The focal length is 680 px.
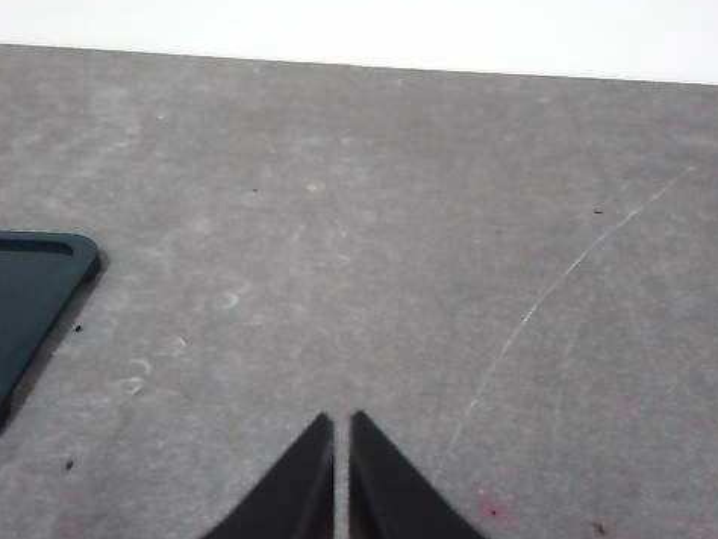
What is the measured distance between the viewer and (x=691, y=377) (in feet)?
1.04

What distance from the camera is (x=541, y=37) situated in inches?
25.73

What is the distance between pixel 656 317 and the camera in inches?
13.99

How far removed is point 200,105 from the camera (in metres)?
0.57

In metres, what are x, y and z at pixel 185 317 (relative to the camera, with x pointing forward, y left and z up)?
(0.333, 0.085, -0.024)

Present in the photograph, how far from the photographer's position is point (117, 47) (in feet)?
2.22

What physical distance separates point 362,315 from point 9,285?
179mm

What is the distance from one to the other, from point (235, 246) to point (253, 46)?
34.9 centimetres

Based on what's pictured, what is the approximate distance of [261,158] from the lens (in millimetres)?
491

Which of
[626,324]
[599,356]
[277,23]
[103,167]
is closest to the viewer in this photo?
[599,356]

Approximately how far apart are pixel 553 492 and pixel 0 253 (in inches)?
11.88

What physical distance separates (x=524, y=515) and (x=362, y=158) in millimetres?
309

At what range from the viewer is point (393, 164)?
19.49 inches

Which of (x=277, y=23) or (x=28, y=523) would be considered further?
(x=277, y=23)

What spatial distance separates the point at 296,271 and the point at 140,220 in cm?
10.9

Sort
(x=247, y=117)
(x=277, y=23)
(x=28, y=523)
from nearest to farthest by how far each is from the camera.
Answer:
(x=28, y=523)
(x=247, y=117)
(x=277, y=23)

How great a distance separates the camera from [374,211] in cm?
43.4

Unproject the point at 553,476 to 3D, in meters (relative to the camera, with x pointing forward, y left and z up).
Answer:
(0.264, -0.074, -0.079)

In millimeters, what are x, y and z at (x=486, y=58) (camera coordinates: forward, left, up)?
(667, -123, 204)

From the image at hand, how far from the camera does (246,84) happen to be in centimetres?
62.2

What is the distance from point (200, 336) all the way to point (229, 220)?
0.11 m

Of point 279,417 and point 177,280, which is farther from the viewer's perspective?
point 177,280
